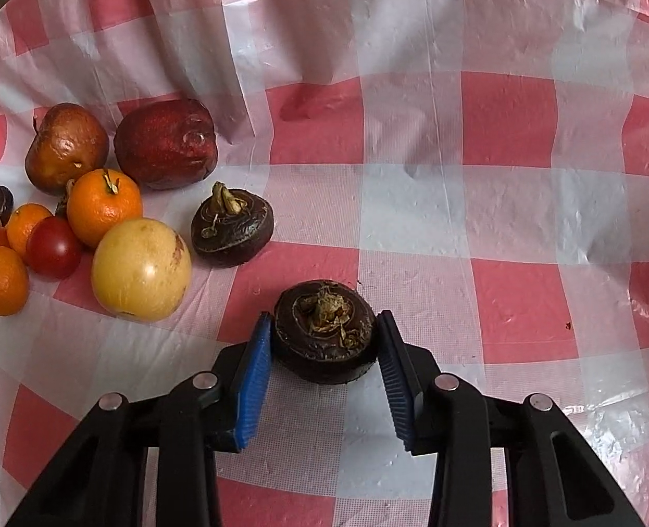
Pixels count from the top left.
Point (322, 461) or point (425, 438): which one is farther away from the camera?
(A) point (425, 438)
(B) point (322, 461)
B
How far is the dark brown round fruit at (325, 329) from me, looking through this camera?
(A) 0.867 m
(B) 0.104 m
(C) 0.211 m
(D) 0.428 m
B
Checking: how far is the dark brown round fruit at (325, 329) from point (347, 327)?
0.007 m
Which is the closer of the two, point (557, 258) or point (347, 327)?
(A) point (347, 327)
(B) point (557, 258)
A
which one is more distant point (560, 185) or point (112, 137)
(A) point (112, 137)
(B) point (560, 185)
A
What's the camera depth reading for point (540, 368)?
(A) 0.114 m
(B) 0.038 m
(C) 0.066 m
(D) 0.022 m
A
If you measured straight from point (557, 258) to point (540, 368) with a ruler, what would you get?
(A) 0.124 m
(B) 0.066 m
B
